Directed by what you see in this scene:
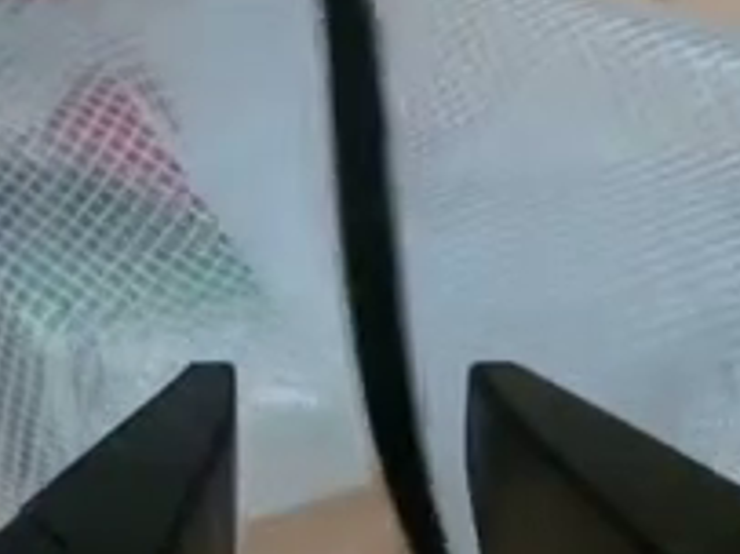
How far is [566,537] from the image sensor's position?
8.4 centimetres

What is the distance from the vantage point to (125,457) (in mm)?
82

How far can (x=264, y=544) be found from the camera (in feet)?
0.89

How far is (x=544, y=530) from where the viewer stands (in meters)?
0.09

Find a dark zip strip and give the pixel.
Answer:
[348, 41]
